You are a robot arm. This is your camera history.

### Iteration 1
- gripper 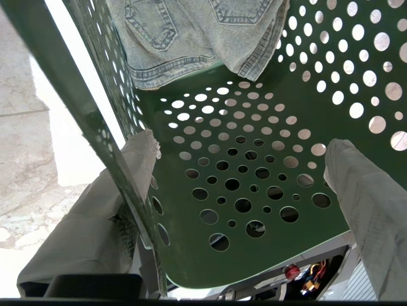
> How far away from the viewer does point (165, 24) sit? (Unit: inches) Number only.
13.0
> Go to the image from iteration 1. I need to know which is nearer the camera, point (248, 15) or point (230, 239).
point (230, 239)
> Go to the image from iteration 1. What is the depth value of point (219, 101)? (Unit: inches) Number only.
16.0

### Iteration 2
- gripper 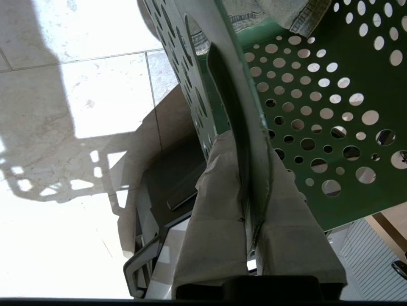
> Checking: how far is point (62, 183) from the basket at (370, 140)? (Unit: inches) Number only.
22.7
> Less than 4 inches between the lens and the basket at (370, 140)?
No.

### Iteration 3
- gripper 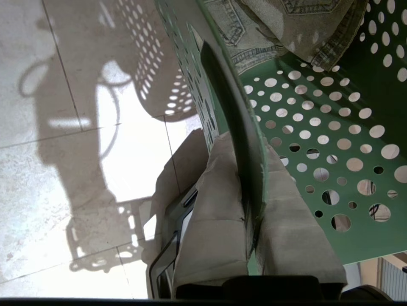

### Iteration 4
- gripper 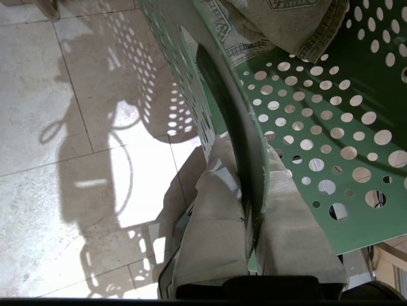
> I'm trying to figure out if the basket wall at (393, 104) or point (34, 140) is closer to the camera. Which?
basket wall at (393, 104)
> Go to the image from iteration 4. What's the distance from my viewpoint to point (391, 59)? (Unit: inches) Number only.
9.9
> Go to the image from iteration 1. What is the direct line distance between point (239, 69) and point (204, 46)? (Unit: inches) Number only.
2.6
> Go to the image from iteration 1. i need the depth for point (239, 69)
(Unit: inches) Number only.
16.1
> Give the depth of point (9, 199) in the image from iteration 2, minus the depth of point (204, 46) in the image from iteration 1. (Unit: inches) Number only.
8.3
